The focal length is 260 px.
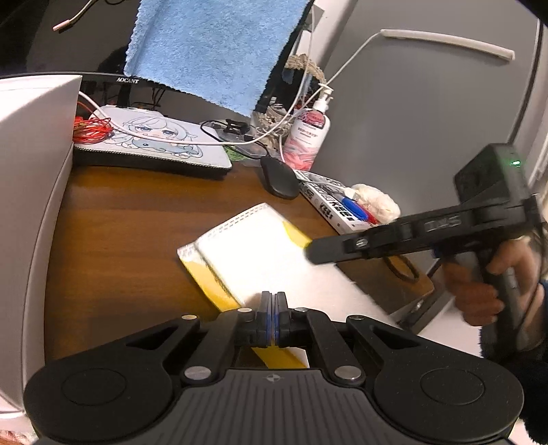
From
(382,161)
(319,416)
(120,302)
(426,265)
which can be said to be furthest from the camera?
(382,161)

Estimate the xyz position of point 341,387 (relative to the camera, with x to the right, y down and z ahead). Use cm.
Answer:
(1.7, 3.7, 5.5)

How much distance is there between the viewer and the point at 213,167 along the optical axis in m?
0.313

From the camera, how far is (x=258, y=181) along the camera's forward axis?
0.406m

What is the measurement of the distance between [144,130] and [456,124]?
19.64 inches

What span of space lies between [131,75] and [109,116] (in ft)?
0.287

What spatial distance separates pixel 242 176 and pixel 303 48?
484mm

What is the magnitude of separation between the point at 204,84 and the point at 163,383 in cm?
49.7

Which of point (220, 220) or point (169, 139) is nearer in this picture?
point (220, 220)

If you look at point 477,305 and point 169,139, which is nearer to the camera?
point 477,305

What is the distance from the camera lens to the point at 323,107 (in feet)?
1.533

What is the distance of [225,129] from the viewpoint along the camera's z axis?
501 millimetres

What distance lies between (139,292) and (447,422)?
17.6 centimetres

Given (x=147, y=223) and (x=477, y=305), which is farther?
(x=147, y=223)

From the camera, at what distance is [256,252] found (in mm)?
191

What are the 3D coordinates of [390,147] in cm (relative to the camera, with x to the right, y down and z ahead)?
(22.4, -17.6, 43.2)

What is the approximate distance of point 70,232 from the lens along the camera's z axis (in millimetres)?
161

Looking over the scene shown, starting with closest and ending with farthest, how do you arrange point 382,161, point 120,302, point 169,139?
1. point 120,302
2. point 169,139
3. point 382,161

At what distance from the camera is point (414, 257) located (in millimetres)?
397

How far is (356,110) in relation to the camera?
489 mm

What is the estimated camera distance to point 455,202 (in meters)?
0.336

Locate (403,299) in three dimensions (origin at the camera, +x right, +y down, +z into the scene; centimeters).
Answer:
(15.9, 7.4, 28.0)

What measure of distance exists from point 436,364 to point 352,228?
289mm
